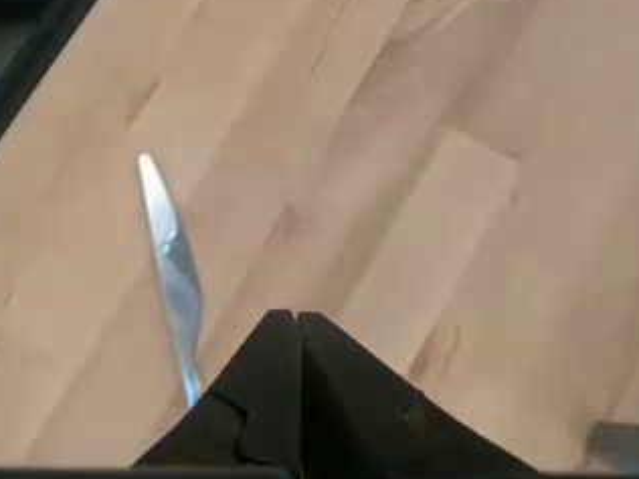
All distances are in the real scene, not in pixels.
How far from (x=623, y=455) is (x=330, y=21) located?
254 millimetres

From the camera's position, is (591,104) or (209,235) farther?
(591,104)

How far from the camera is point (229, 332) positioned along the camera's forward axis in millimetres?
320

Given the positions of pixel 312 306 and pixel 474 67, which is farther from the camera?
pixel 474 67

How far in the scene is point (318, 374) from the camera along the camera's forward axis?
0.082m

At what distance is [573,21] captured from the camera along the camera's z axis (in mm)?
363

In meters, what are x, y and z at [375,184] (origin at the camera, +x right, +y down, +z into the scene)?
(0.027, -0.028, 0.339)

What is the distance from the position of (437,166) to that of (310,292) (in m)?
0.092

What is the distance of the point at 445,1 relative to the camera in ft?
1.179

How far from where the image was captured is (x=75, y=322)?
0.314 meters

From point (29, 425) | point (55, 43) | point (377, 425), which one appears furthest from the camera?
point (55, 43)

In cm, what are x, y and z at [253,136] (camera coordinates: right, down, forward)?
(-3.5, -5.3, 33.7)

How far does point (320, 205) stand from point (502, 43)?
131 mm

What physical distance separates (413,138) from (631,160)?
0.365ft

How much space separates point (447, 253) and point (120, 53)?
0.200m

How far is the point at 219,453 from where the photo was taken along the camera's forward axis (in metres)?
0.061

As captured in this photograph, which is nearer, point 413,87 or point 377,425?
point 377,425

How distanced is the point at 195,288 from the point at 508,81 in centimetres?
19.5

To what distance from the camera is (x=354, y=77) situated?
34.8 centimetres

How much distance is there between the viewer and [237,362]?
82 millimetres

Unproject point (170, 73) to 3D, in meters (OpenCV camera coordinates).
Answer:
(-0.079, -0.088, 0.339)

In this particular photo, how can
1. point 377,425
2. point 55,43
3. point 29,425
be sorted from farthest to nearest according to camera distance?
point 55,43, point 29,425, point 377,425

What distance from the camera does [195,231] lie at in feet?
1.072
